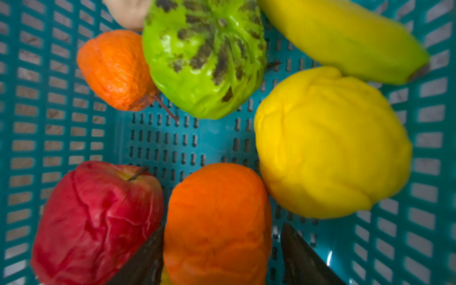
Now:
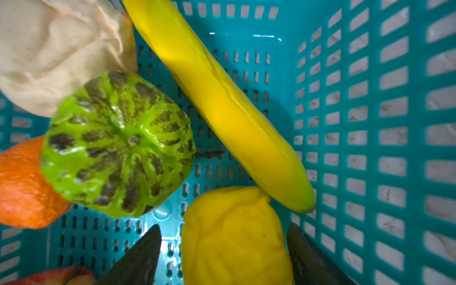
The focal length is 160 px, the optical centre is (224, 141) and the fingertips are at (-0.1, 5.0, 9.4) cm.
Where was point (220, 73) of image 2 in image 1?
out of view
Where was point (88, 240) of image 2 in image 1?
[151, 152]
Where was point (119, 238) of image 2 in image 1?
[176, 150]
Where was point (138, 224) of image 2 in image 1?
[193, 139]
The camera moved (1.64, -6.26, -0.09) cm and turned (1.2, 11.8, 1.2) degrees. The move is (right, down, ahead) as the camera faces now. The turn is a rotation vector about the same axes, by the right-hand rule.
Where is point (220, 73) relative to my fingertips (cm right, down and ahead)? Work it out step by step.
Match in image 1: out of view, so can't triangulate
Depth ≈ 10.1 cm
Right of the camera ≈ -0.3 cm
Down from the camera ≈ -4.0 cm
From the fingertips = (right, down, depth) - fingertips = (-0.3, -4.0, 10.1) - (-0.1, 5.0, 9.4) = (-0.2, -9.0, 0.7) cm
Would closing now pinch that exact spot? no
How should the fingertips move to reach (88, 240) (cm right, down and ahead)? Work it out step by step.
Match in image 1: (151, 152)
Lens distortion: small
Without the rotation = (151, 152) rotated by (-1.2, -11.8, -1.2) degrees = (106, 159)
Disparity in y = 159 - 240 = -81 px
Pixels from centre = 159 - 141 = 18 px
Depth = (focal length * move down - pixels from centre * move ahead) / disparity = (160 * (-6.26) - 18 * (-0.09)) / (-81) = (-1001.6 - (-1.62)) / (-81) = -999.98 / (-81) = 12.3 cm
Right of the camera ≈ -10.5 cm
Down from the camera ≈ 7.2 cm
From the fingertips = (right, down, depth) - fingertips = (-10.5, 7.2, 12.3) - (-0.1, 5.0, 9.4) = (-10.4, 2.2, 2.9) cm
Would closing now pinch that exact spot? no
